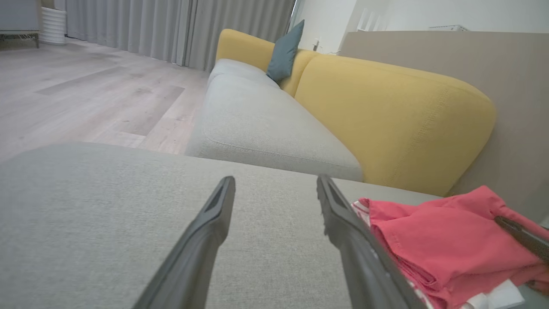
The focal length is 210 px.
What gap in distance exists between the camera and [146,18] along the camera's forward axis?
2.837 metres

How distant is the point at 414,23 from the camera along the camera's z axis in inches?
53.09

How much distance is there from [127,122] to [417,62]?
5.131 ft

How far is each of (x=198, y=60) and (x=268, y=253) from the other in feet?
11.936

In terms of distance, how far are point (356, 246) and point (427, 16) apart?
1.784 metres

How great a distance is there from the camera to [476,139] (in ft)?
2.056

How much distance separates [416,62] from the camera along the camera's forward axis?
3.292ft

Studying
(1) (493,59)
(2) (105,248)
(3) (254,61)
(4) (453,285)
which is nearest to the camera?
(2) (105,248)

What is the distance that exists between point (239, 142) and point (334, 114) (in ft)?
2.012

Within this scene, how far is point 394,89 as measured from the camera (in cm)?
70.3

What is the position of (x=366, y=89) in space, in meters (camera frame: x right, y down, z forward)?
(0.367, -0.296, 0.831)

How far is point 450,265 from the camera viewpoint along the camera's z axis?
0.237 meters

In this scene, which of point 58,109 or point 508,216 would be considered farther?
point 58,109

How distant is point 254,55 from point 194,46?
123.3cm

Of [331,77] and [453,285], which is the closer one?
[453,285]

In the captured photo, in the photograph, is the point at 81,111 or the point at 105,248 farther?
the point at 81,111

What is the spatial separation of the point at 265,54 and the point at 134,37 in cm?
201.2

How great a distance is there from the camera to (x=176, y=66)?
2958 mm

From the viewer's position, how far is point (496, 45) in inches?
27.02

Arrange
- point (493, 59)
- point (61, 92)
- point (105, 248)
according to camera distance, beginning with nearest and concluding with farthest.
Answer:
1. point (105, 248)
2. point (493, 59)
3. point (61, 92)

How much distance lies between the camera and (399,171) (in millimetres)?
658

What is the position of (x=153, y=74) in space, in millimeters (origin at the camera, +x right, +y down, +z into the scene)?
(-1305, -965, 2230)

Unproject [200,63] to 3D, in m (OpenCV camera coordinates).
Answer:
(-1.158, -1.572, 3.253)
